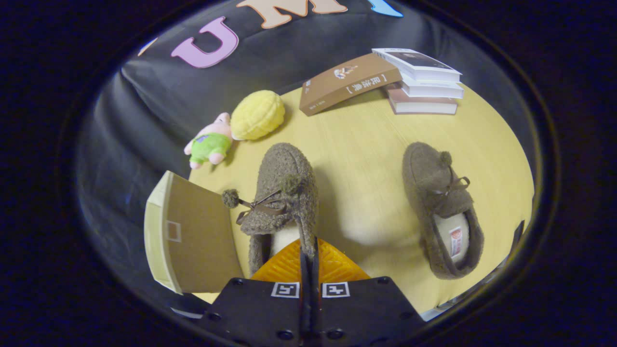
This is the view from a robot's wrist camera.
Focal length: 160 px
Q: Kindly provide the distance between the yellow table @ (366, 144) and the brown book @ (347, 82).
[1] 0.18 m
[2] 0.12 m
A: 1
Q: I'm trying to figure out if the yellow table @ (366, 144) or point (256, 135) is closer to the camera. Which?
[1] point (256, 135)
[2] the yellow table @ (366, 144)
A: 2
Q: Please tell me the depth of point (408, 210) as seen from the camera.
[1] 0.28 m
[2] 0.20 m
[3] 0.55 m
[4] 0.39 m
A: 2
